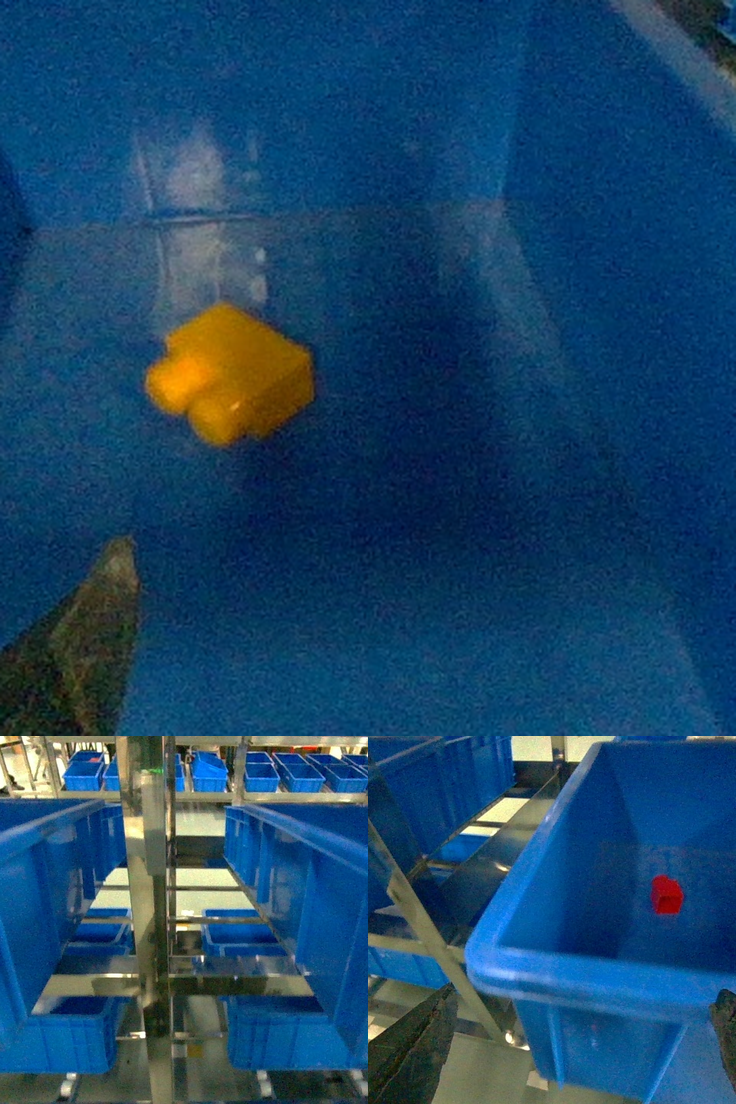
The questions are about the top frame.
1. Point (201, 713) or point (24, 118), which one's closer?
Point (201, 713).
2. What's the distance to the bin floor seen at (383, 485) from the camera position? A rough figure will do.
15 inches.
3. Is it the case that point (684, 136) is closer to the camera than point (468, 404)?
Yes.
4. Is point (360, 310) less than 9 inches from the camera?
No.
